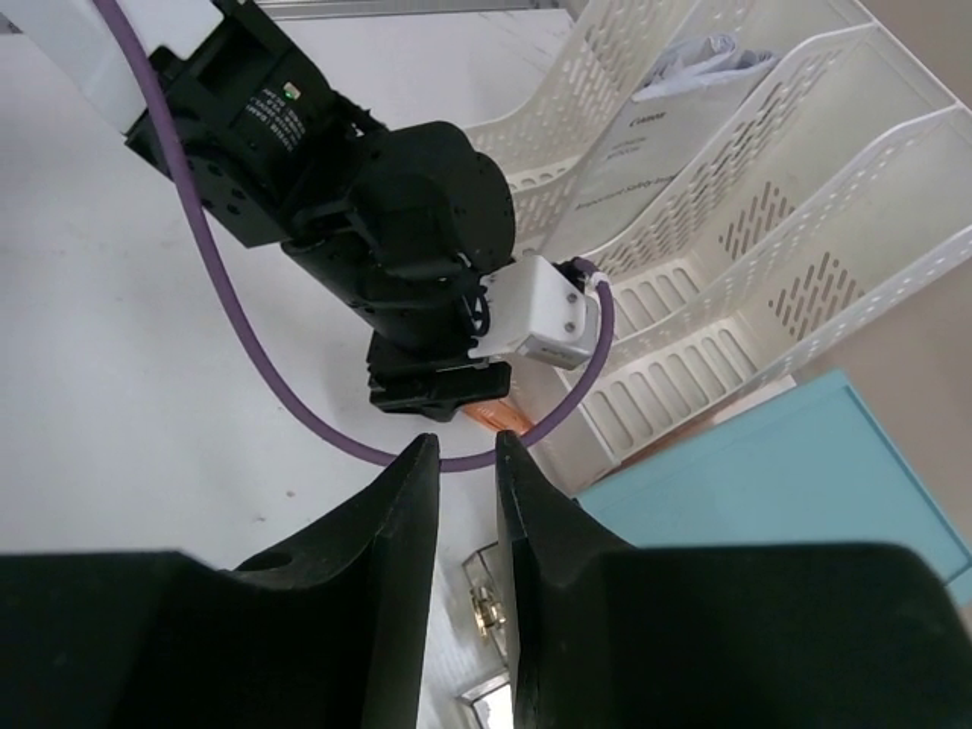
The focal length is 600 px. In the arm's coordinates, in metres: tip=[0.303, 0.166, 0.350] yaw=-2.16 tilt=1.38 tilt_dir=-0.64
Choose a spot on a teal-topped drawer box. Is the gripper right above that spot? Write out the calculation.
Teal-topped drawer box: at (801, 470)
Going straight down, the gripper lands at: (372, 608)
Offset right in the picture ≈ 0.255 m
Offset up in the picture ≈ 0.070 m
Picture right, in the arm's axes = (cos(yaw), sin(yaw)) = (cos(-2.16), sin(-2.16)) = (-0.556, -0.831)
Picture up, in the arm's axes = (-sin(yaw), cos(yaw)) = (0.831, -0.556)
Move = offset right · picture right + offset up · picture up = 0.255 · (-0.556, -0.831) + 0.070 · (0.831, -0.556) = (-0.084, -0.251) m
New position = tip + move = (0.303, 0.166) + (-0.084, -0.251) = (0.219, -0.085) m
Distance to move = √((-0.084)² + (-0.251)²) = 0.265 m
Lined up (within 0.02 m)? 0.265 ≥ 0.02, so no
